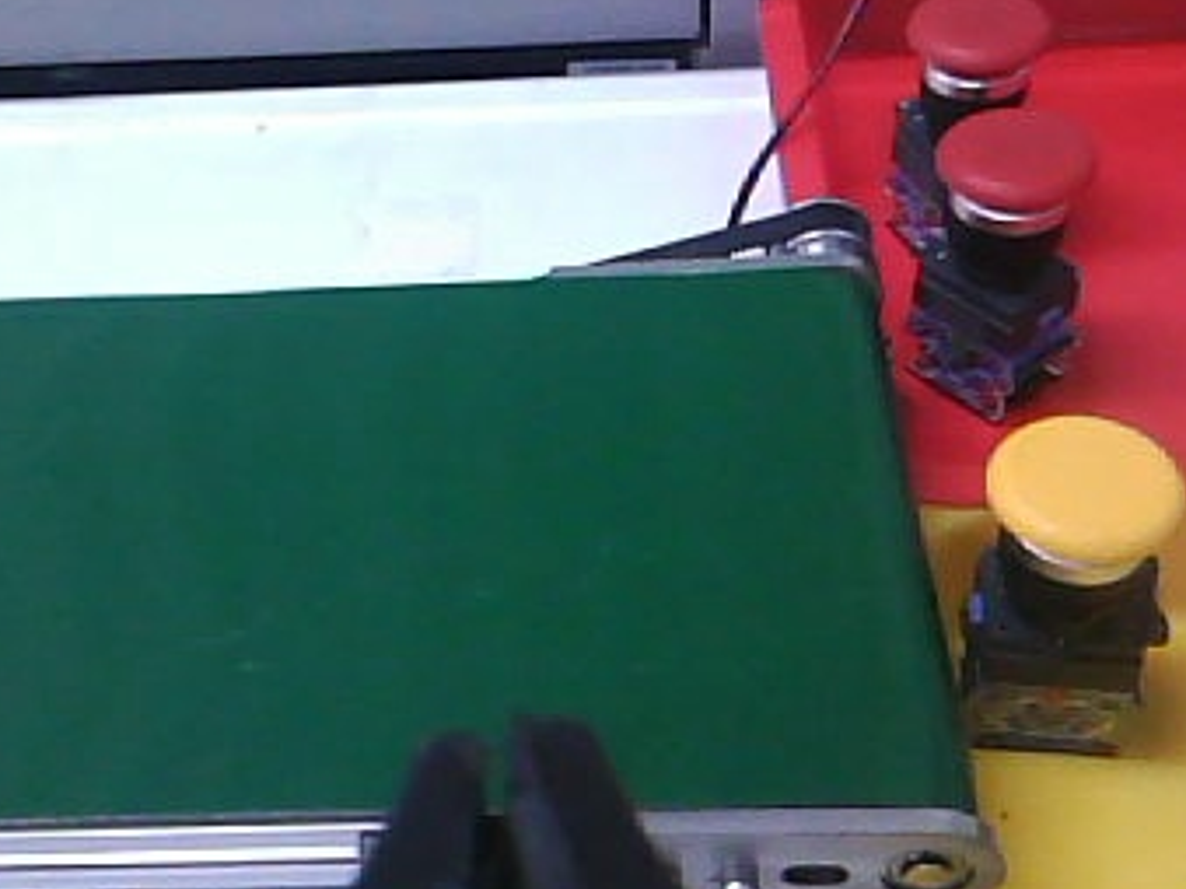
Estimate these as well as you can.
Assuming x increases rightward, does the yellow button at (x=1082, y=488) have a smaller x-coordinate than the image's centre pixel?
No.

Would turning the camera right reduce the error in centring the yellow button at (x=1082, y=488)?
Yes.

